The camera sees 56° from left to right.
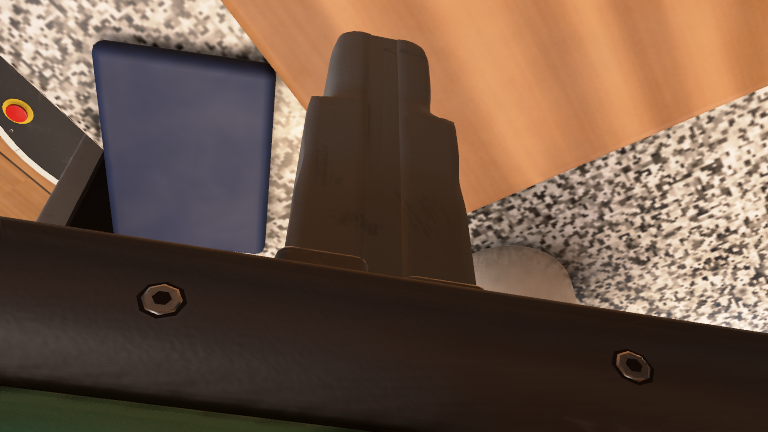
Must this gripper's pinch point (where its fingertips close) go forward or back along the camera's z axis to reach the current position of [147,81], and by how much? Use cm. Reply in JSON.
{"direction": "forward", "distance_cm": 19.5}

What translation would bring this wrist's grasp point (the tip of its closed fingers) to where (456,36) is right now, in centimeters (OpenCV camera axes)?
(3.6, -5.2, 17.1)

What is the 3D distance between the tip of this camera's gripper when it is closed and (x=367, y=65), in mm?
19

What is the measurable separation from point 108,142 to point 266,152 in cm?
8.3

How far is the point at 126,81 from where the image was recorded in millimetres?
357

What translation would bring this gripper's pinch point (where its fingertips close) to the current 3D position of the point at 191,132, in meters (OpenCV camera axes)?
(-0.099, -0.012, 0.215)

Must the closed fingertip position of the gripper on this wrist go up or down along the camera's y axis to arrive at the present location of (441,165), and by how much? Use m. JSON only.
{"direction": "down", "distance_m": 0.023}

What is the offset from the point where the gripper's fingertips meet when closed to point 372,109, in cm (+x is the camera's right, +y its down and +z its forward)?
(0.0, 1.2, -3.0)

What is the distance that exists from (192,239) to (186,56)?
120 millimetres

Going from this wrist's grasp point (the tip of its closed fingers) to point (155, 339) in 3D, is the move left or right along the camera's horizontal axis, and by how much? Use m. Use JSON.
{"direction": "left", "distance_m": 0.020}

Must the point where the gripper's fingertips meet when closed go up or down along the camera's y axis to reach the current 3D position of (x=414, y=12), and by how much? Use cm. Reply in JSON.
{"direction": "up", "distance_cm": 6.1}

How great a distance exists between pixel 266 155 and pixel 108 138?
0.083m

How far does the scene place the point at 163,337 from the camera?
68mm

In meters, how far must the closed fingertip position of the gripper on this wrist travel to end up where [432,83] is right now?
0.192

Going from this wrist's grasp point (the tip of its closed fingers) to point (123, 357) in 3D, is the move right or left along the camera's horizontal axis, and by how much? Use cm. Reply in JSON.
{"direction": "left", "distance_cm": 2.2}

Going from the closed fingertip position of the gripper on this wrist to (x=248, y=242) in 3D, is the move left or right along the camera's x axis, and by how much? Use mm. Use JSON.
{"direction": "left", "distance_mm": 78}

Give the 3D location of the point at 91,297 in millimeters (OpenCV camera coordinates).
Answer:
(-29, 8, 70)

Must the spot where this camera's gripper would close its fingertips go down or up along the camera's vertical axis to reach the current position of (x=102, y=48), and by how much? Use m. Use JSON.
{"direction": "up", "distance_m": 0.049}

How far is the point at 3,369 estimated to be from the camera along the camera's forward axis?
0.205 ft

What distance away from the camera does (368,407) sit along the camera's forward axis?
0.221ft
